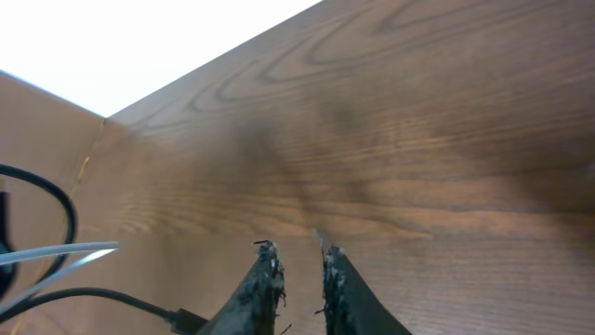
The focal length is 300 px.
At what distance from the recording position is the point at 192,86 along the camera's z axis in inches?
24.67

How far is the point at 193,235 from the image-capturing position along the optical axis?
43.5 cm

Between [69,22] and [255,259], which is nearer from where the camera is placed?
[255,259]

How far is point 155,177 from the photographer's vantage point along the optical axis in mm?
581

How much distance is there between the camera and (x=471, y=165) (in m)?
0.240

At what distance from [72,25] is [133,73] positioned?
144 millimetres

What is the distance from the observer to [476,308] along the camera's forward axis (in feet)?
0.673

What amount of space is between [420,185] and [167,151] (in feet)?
1.595

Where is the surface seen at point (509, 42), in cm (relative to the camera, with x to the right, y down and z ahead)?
(18.5, -10.6, 25.8)

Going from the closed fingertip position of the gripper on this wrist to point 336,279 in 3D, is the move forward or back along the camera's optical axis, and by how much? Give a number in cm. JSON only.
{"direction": "back", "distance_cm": 1.7}

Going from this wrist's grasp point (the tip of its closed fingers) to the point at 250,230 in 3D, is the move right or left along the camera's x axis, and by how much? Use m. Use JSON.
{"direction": "left", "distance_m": 0.053}

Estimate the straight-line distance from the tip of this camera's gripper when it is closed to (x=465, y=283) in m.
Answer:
0.178

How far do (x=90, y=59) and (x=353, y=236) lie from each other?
0.718 meters

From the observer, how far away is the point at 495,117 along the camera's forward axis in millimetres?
242

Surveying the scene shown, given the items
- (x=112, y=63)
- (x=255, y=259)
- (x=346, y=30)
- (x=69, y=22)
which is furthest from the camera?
(x=112, y=63)

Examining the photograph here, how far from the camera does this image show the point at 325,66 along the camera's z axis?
1.291 ft

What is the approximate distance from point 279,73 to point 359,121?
18.1 centimetres

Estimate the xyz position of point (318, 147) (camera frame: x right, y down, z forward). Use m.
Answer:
(0.028, -0.021, 0.350)

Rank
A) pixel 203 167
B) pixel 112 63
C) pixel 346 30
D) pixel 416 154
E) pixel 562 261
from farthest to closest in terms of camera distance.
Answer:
pixel 112 63 > pixel 203 167 > pixel 346 30 > pixel 416 154 > pixel 562 261

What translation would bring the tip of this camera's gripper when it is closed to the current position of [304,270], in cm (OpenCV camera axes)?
(1.0, 6.9, 20.6)

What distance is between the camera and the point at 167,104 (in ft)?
2.206

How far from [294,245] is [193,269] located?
17.1 centimetres

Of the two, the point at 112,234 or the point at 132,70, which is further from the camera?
the point at 132,70

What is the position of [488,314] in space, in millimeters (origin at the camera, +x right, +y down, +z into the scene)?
(130, 99, 200)

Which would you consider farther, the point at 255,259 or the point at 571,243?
the point at 255,259

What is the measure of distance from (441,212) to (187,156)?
426 mm

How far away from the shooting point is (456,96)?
0.269 meters
